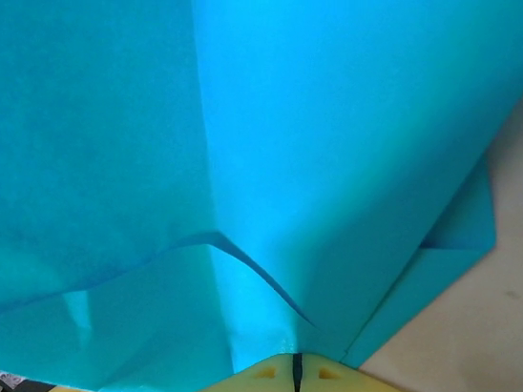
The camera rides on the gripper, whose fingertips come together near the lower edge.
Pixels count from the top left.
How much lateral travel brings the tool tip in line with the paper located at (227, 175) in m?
Left by 0.013 meters
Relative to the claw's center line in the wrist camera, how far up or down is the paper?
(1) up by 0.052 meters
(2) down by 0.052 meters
1
